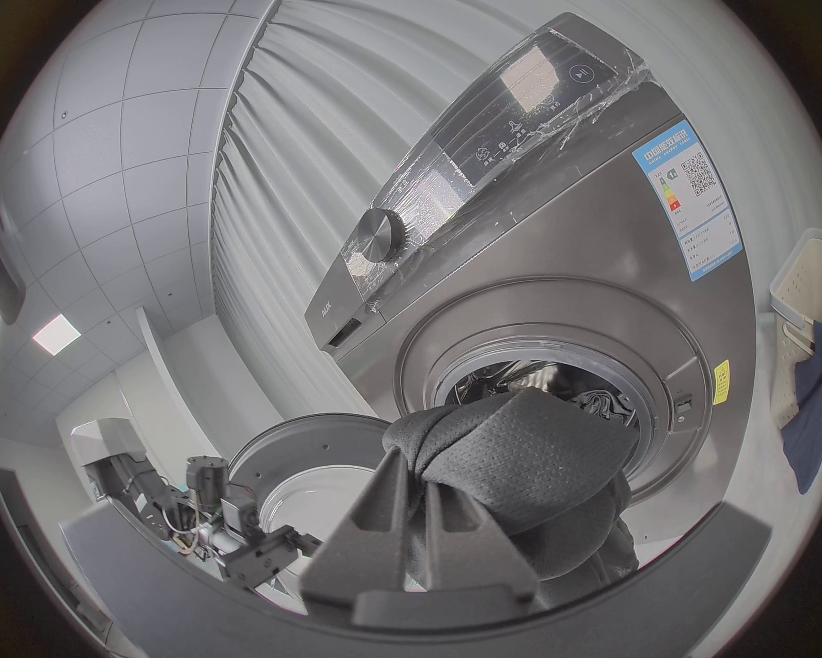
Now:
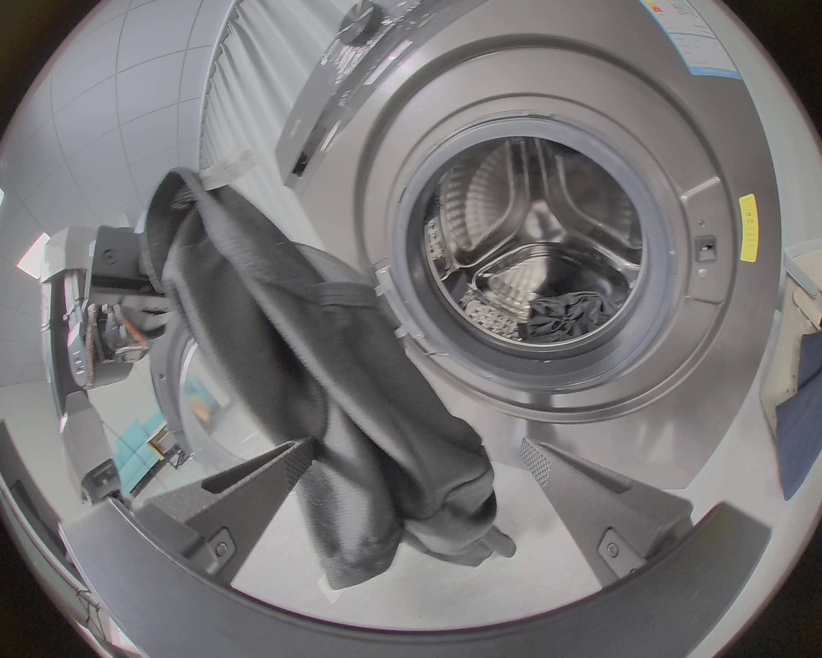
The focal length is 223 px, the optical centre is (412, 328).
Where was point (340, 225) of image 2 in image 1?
[380, 391]
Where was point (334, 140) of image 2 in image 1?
[371, 335]
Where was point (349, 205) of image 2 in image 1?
[389, 381]
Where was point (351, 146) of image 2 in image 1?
[387, 343]
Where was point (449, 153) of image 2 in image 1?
[476, 367]
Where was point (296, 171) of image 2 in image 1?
[332, 343]
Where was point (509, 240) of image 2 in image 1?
hidden
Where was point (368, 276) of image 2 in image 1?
hidden
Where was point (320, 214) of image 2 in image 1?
[359, 379]
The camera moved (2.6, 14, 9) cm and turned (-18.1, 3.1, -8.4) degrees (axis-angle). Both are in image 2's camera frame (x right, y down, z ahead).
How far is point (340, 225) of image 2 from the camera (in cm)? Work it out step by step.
Match in image 1: (380, 391)
Lens distortion: too large to triangulate
Depth by eye ≈ 32.6 cm
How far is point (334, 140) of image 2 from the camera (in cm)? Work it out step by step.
Match in image 1: (371, 335)
Lens distortion: too large to triangulate
Depth by eye ≈ 22.6 cm
